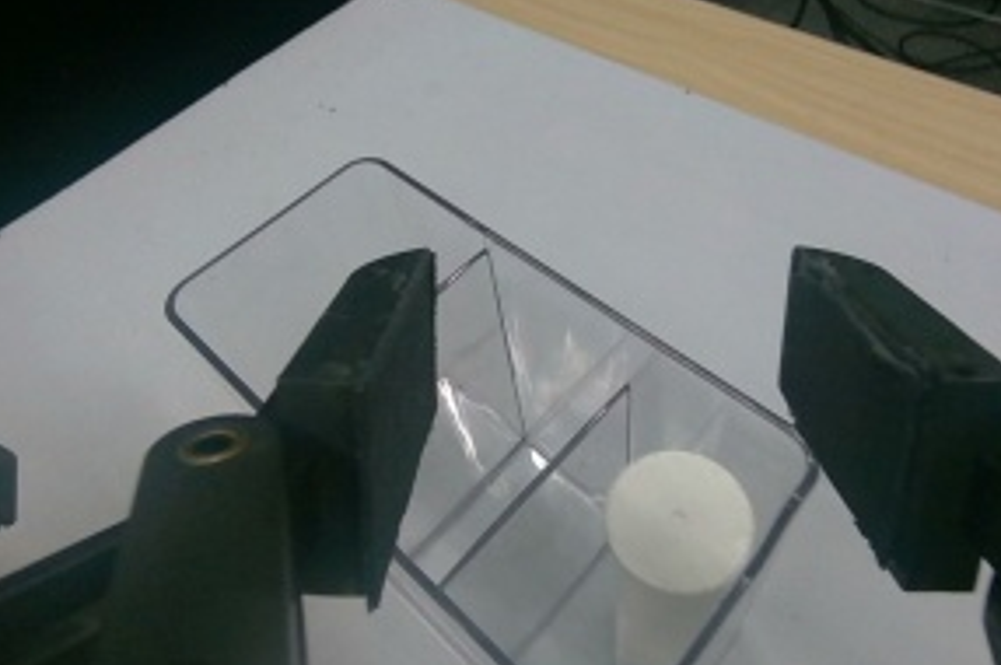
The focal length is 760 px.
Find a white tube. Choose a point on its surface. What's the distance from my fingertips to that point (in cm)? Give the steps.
Where the fingertips would meet: pixel (604, 305), depth ≈ 11.2 cm
White tube: pixel (673, 540), depth ≈ 13.9 cm
Ahead = object depth - fingertip depth = 13.9 - 11.2 = 2.7 cm
Right of the fingertips ≈ 1.5 cm
Down from the fingertips ≈ 4.5 cm
Straight-line distance = √(ahead² + right² + down²) = √(2.7² + 1.5² + 4.5²) = 5.5 cm
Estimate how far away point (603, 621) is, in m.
0.208
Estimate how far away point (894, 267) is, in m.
0.275
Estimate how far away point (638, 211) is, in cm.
30.4
